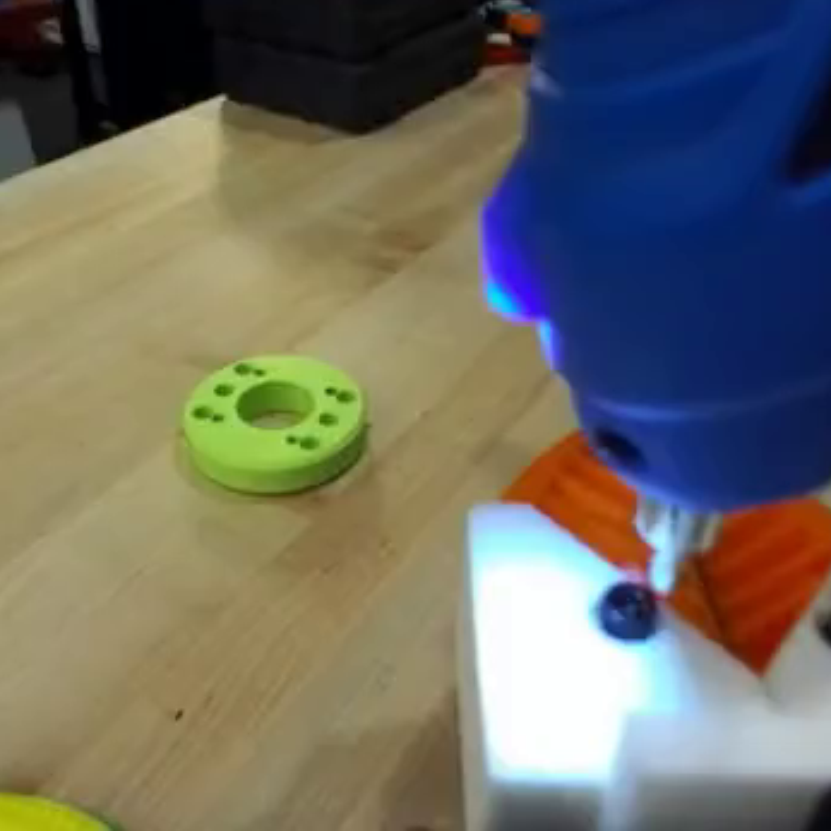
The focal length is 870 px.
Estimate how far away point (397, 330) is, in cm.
52.5
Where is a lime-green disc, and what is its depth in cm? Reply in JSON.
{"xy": [272, 423], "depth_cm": 44.7}
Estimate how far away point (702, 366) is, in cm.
11.2
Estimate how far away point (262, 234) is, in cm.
61.4
